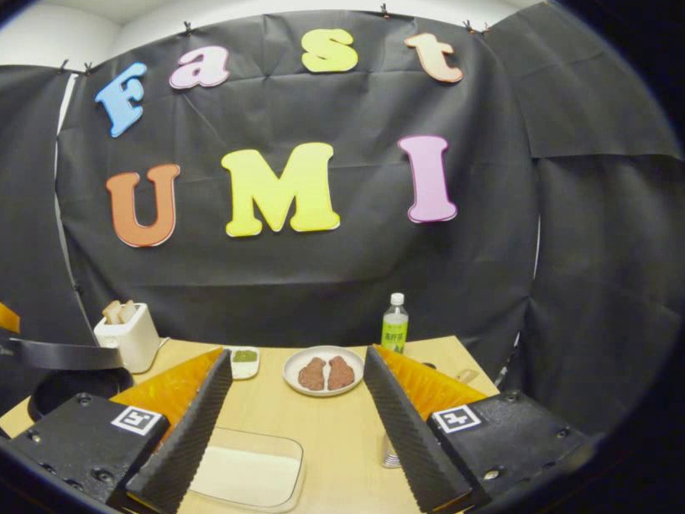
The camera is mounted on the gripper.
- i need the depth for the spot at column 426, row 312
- 88.3 centimeters
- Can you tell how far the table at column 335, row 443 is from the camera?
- 38.3 centimeters
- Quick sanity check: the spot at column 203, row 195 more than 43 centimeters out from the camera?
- yes
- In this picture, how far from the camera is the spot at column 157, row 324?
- 77.4 centimeters
